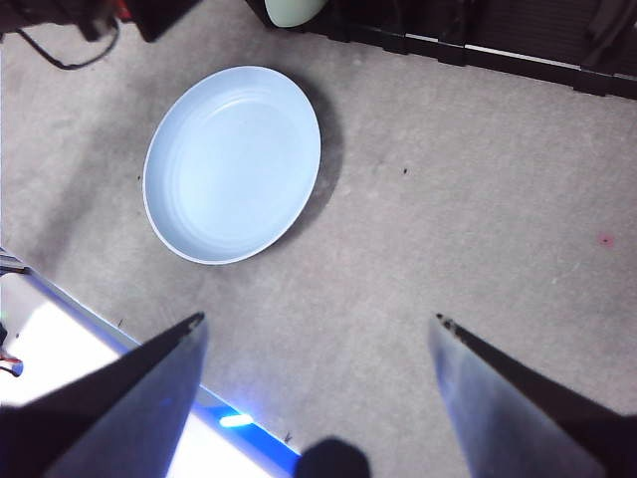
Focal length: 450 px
the blue plate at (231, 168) sideways correction: Left by 10 centimetres
the blue plate distance from viewpoint: 46 centimetres
